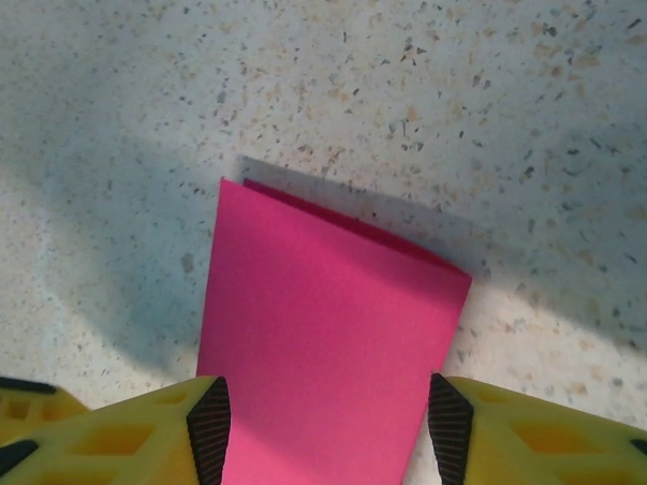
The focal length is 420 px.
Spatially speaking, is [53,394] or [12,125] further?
[12,125]

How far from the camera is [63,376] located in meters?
0.261

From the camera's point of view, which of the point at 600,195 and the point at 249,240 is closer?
the point at 600,195

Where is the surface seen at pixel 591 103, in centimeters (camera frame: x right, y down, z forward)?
(6.4, -3.3, 10.0)

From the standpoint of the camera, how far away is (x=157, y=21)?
174mm

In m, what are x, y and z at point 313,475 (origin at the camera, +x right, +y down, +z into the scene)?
(-0.004, 0.087, 0.156)

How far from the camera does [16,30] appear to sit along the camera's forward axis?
0.235m

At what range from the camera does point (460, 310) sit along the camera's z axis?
4.53 inches

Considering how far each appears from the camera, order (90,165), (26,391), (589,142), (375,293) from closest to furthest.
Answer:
(589,142) < (375,293) < (26,391) < (90,165)

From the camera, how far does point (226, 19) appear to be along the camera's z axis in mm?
155

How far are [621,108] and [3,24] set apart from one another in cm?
30.8

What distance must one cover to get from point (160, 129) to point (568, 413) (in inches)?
6.96

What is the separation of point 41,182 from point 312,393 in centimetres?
20.7

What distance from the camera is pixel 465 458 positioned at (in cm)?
7.2

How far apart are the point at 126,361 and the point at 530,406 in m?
0.207

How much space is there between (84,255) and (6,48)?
0.436ft

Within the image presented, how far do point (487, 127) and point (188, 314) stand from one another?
0.475ft

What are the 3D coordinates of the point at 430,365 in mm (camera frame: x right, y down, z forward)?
(32, 37, 125)

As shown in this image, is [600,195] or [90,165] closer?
[600,195]

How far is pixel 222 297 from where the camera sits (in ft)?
0.538

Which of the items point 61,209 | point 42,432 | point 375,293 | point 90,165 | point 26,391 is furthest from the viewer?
point 61,209

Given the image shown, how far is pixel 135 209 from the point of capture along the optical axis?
0.199 meters

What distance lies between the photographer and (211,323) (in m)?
0.171
